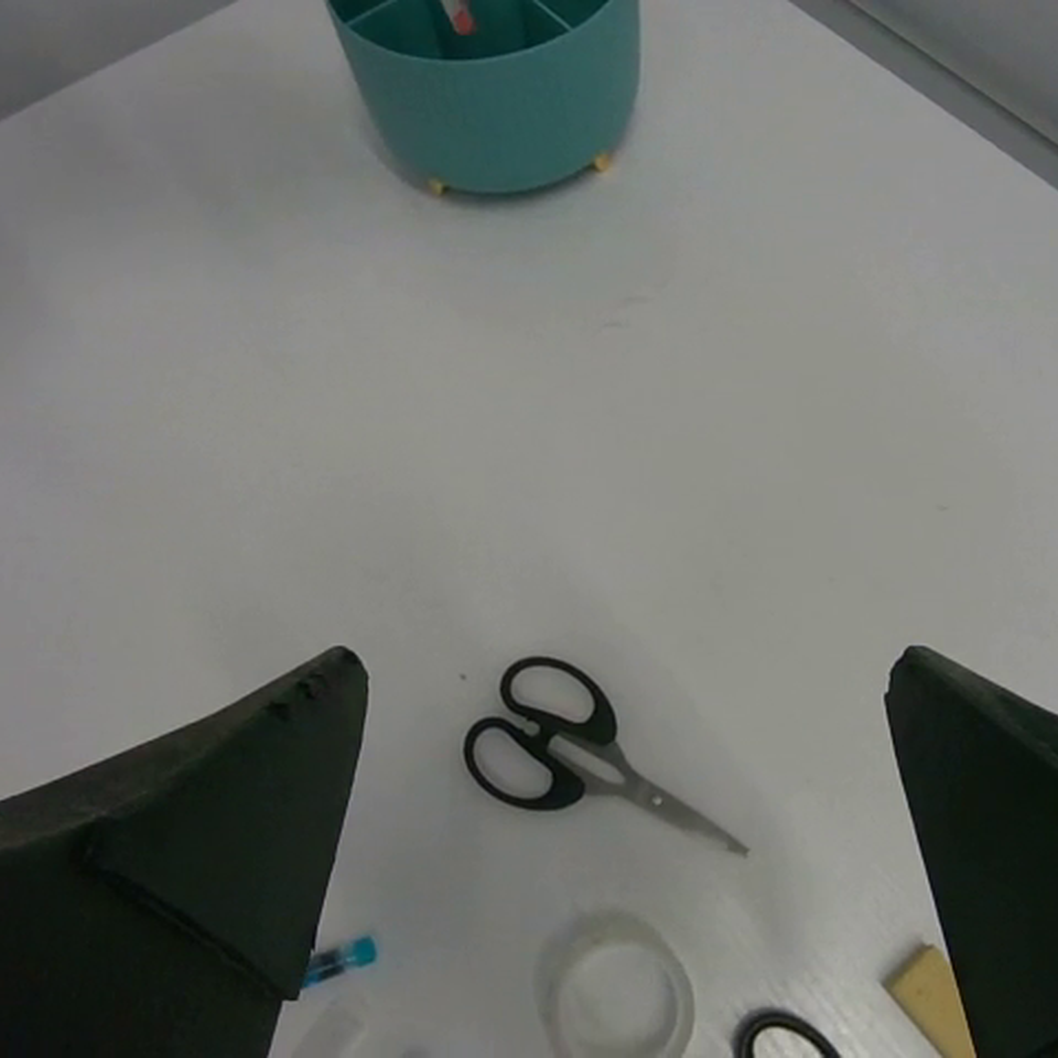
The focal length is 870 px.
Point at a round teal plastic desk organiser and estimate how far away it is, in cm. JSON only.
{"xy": [516, 104], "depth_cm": 39.1}
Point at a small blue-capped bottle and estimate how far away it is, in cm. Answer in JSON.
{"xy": [358, 953], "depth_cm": 30.8}
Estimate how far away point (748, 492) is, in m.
0.39
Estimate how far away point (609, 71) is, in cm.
40.9
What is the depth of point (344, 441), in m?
0.40
